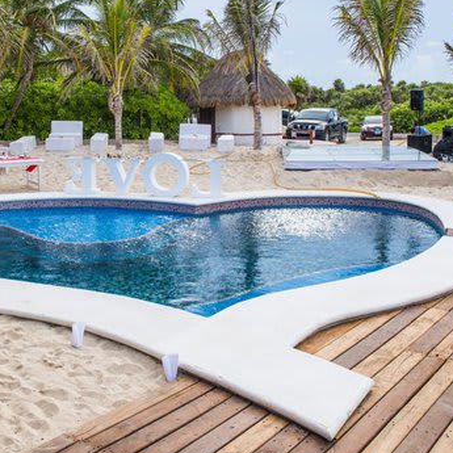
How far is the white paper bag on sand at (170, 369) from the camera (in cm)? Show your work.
Edge pixels: (169, 353), (171, 381)
Actual size ≈ 15.9 cm
Size in pixels = √((171 - 169)² + (381 - 353)²) = 28 px
Focal length ≈ 590 px
Distance from the camera = focal length × actual size / size in pixels = 590 × 15.9 / 28 = 335.0 cm
